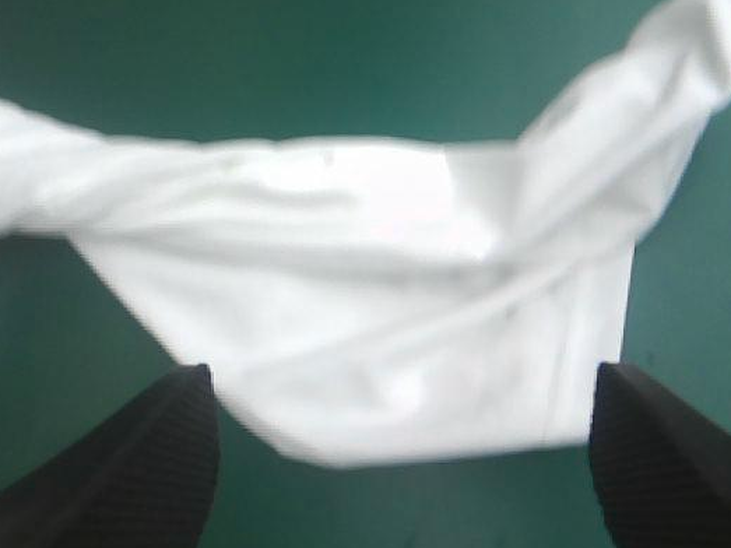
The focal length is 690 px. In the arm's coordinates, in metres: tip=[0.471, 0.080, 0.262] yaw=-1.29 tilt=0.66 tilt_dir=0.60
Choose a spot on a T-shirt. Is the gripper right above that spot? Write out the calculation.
T-shirt: at (393, 292)
Where the gripper would land: (484, 415)
Gap right in the image ≈ -0.041 m
Gap up in the image ≈ 0.051 m
Image right, in the arm's axes = (cos(yaw), sin(yaw)) = (cos(-1.29), sin(-1.29)) = (0.277, -0.961)
Image up, in the arm's axes = (-sin(yaw), cos(yaw)) = (0.961, 0.277)
Move = gap right × image right + gap up × image up = -0.041 × (0.277, -0.961) + 0.051 × (0.961, 0.277) = (0.038, 0.054) m
New position = tip + move = (0.471, 0.080) + (0.038, 0.054) = (0.509, 0.134) m
Distance to move = √(0.038² + 0.054²) = 0.066 m
Lined up (within 0.02 m)? 0.066 ≥ 0.02, so no
